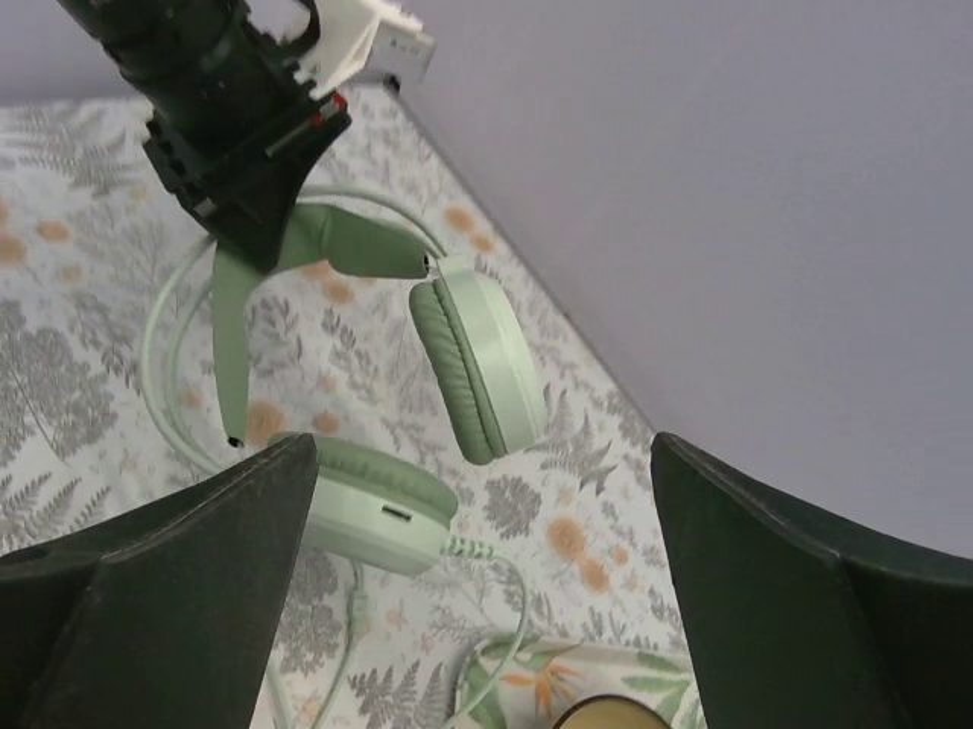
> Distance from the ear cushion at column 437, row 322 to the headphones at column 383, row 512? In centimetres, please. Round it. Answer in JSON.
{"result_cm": 9}
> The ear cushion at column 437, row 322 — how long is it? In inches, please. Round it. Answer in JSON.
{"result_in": 4}
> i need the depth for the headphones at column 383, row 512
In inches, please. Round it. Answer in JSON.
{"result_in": 10}
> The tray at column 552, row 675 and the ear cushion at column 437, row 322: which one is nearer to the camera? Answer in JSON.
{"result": "ear cushion"}
